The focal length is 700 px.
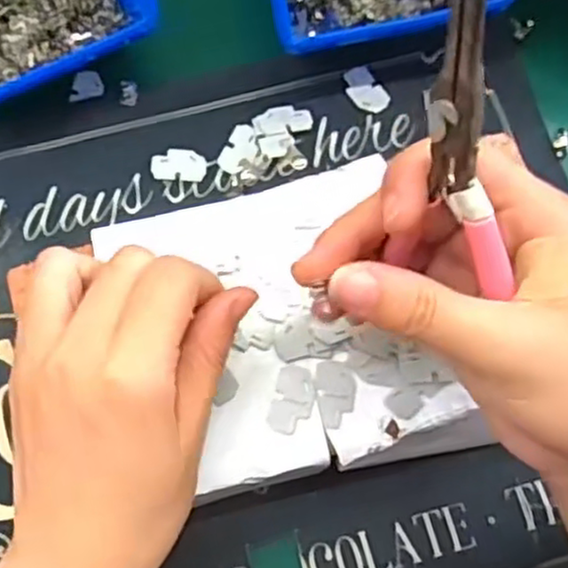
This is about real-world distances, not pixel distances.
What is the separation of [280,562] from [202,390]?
114 millimetres

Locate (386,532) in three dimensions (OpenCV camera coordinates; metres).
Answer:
(0.044, 0.110, 0.311)

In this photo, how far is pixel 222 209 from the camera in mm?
298

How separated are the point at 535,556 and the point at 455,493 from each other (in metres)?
0.045

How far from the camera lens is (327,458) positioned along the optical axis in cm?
27.4

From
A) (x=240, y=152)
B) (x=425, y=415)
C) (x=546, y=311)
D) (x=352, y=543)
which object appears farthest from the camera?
(x=240, y=152)

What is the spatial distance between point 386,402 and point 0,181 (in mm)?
215

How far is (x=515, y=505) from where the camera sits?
0.318 metres

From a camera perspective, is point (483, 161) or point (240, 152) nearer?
point (483, 161)

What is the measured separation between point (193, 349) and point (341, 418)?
0.244 feet

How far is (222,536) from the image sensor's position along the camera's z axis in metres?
0.301

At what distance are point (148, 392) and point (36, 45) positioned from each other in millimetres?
210

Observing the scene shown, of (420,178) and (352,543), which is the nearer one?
(420,178)

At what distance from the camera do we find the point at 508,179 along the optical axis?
215 mm

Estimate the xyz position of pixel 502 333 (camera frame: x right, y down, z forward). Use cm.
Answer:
(6.1, 1.4, 20.5)

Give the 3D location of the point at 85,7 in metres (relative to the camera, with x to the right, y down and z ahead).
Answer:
(-0.099, -0.135, 0.344)

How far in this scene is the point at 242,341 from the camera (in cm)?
28.1

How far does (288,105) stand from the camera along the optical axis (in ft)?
1.186

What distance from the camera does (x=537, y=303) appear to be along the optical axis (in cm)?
20.9

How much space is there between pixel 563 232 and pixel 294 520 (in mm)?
170

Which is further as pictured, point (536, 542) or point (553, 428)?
point (536, 542)

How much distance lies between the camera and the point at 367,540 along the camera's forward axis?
1.016 feet

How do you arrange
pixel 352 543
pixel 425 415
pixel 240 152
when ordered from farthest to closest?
pixel 240 152
pixel 352 543
pixel 425 415
